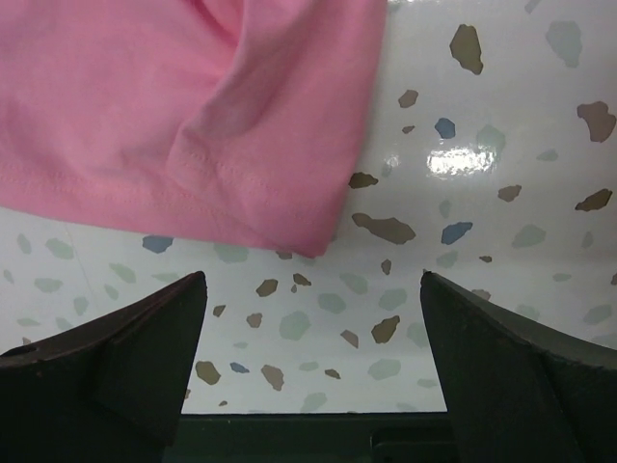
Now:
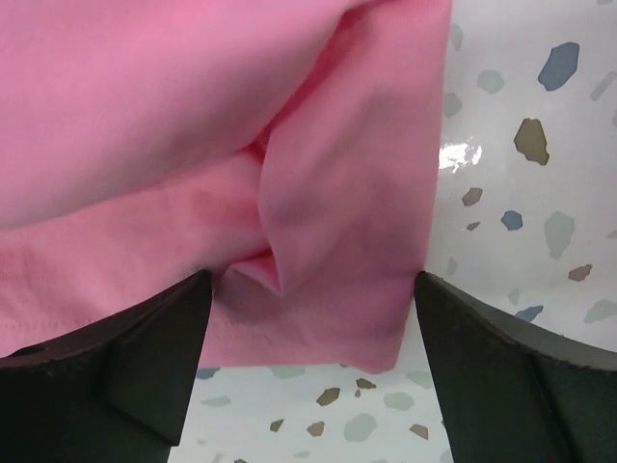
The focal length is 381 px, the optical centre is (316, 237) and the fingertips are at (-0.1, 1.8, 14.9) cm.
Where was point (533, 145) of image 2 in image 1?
[468, 52]
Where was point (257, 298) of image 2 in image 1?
[207, 168]
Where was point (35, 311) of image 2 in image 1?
[12, 154]
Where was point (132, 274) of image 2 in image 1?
[99, 132]
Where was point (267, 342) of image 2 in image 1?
[213, 219]
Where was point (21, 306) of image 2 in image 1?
[2, 146]
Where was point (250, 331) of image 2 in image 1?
[198, 203]
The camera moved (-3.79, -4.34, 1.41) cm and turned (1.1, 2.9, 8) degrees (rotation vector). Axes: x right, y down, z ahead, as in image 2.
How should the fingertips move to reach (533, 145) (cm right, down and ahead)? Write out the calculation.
Same point in image 1: (468, 52)
Lens distortion: small
Corrected for the turn = (468, 52) rotated by (-1.1, -2.9, -8) degrees = (419, 46)
Parallax in x = 419 - 533 = -114 px
Pixels from centre = 419 - 316 = 103 px
Depth = (focal length * move right - pixels from centre * move ahead) / parallax = (381 * (-3.79) - 103 * 1.41) / (-114) = (-1443.99 - 145.23) / (-114) = -1589.22 / (-114) = 13.9 cm
Right of the camera = (x - centre x) * depth / focal length = (533 - 316) * 13.9 / 381 = 7.9 cm
Down from the camera = (y - centre y) * depth / focal length = (145 - 237) * 13.9 / 381 = -3.4 cm
Offset = (right, down, depth) - fingertips = (7.9, -3.4, 13.9) - (-0.1, 1.8, 14.9) = (8.0, -5.2, -1.0) cm
Would the fingertips close on that exact spot? no
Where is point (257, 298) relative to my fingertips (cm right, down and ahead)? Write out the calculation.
Same point in image 1: (207, 168)
Lens distortion: small
Corrected for the turn = (207, 168) rotated by (-1.1, -2.9, -8) degrees = (178, 192)
Parallax in y = 192 - 298 = -106 px
Pixels from centre = 192 - 237 = -45 px
Depth = (focal length * move down - pixels from centre * move ahead) / parallax = (381 * (-4.34) - (-45) * 1.41) / (-106) = (-1653.54 - (-63.45)) / (-106) = -1590.09 / (-106) = 15.0 cm
Right of the camera = (x - centre x) * depth / focal length = (257 - 316) * 15.0 / 381 = -2.3 cm
Down from the camera = (y - centre y) * depth / focal length = (298 - 237) * 15.0 / 381 = 2.4 cm
Offset = (right, down, depth) - fingertips = (-2.3, 2.4, 15.0) - (-0.1, 1.8, 14.9) = (-2.2, 0.6, 0.1) cm
Would the fingertips close on that exact spot? maybe
